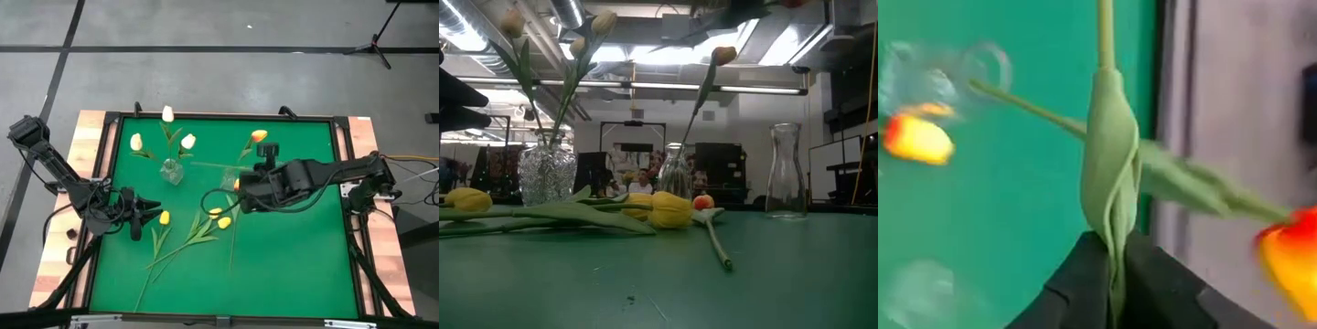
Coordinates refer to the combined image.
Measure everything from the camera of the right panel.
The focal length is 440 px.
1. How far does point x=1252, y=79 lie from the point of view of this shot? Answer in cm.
235.6
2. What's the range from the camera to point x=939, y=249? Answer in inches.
13.9
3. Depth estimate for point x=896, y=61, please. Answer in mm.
323
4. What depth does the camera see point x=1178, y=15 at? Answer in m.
0.535
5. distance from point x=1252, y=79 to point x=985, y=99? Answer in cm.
220.4
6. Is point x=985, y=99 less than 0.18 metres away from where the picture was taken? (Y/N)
N
